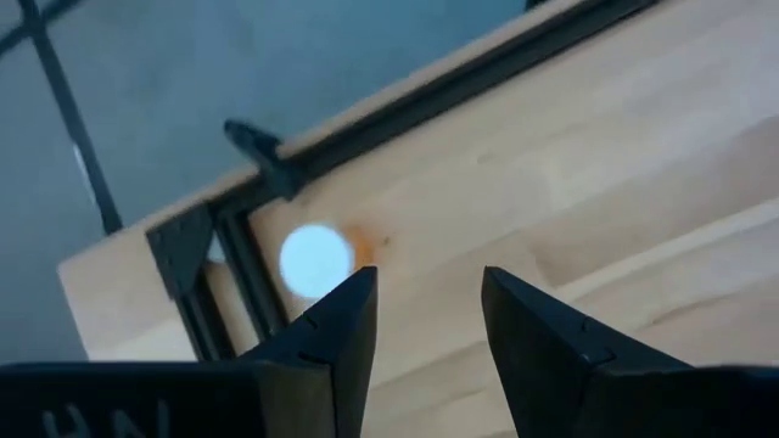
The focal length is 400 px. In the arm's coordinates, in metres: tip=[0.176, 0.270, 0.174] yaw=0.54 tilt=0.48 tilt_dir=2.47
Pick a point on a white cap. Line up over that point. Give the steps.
White cap: pixel (318, 253)
Spot straight below the gripper: (452, 273)
Offset right in the image ~ -0.078 m
Offset up in the image ~ 0.013 m
Image right, in the arm's axes = (cos(yaw), sin(yaw)) = (cos(0.54), sin(0.54)) = (0.858, 0.514)
Image up, in the arm's axes = (-sin(yaw), cos(yaw)) = (-0.514, 0.858)
Move = offset right * image right + offset up * image up = -0.078 * (0.858, 0.514) + 0.013 * (-0.514, 0.858) = (-0.074, -0.029) m
Target = tip + move = (0.176, 0.270) + (-0.074, -0.029) = (0.102, 0.241) m
Length of the move = sqrt((-0.074)**2 + (-0.029)**2) = 0.079 m
Already lined up (within 0.02 m)? 0.079 >= 0.02, so no
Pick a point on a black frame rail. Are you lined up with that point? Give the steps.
Black frame rail: pixel (179, 237)
Spot straight below the gripper: (452, 273)
Offset right in the image ~ -0.209 m
Offset up in the image ~ 0.026 m
Image right, in the arm's axes = (cos(yaw), sin(yaw)) = (cos(0.54), sin(0.54)) = (0.858, 0.514)
Image up, in the arm's axes = (-sin(yaw), cos(yaw)) = (-0.514, 0.858)
Move = offset right * image right + offset up * image up = -0.209 * (0.858, 0.514) + 0.026 * (-0.514, 0.858) = (-0.193, -0.085) m
Target = tip + move = (0.176, 0.270) + (-0.193, -0.085) = (-0.017, 0.185) m
Length of the move = sqrt((-0.193)**2 + (-0.085)**2) = 0.211 m
Lined up (within 0.02 m)? 0.211 >= 0.02, so no
